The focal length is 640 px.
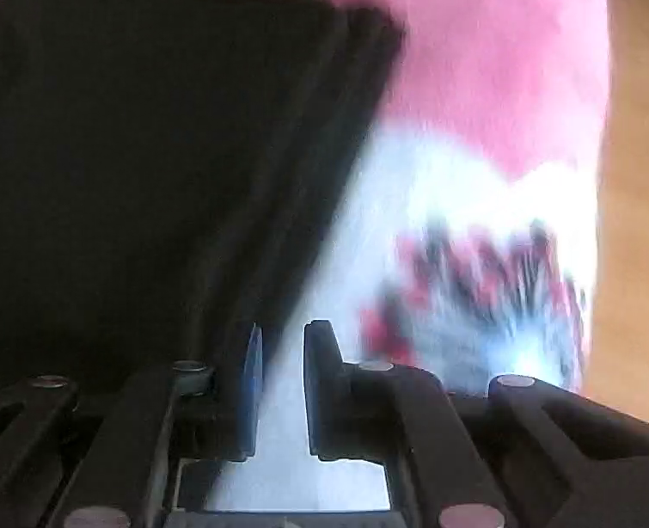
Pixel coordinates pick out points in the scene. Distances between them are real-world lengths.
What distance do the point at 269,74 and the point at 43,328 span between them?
0.149 meters

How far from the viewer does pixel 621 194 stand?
96.2 cm

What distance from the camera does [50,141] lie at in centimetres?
24.6

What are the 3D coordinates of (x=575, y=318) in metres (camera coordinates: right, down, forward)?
(0.108, 0.026, 0.259)

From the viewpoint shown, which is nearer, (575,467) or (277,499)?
(575,467)

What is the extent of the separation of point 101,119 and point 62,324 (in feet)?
0.321

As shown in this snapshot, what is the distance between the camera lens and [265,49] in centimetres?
28.4

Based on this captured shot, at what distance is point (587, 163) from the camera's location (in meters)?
0.305

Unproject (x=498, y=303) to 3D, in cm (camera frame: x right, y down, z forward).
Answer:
(6.8, 1.6, 24.4)

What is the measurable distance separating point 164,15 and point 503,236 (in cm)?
19.5

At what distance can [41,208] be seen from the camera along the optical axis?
228 mm

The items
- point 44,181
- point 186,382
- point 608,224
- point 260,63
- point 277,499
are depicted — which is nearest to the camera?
point 186,382

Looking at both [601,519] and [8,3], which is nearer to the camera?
[601,519]

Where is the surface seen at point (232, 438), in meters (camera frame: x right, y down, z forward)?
(-0.013, 0.025, 0.089)

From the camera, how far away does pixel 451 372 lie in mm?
224

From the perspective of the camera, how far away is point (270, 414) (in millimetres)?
203

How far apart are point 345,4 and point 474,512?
0.939 feet

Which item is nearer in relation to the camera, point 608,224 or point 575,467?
point 575,467

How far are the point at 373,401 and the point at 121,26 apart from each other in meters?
0.262

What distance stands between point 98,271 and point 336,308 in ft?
0.284

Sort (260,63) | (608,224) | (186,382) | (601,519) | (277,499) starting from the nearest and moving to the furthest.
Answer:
(601,519)
(186,382)
(277,499)
(260,63)
(608,224)

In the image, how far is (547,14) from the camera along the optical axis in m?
0.354

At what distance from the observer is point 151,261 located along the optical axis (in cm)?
22.2
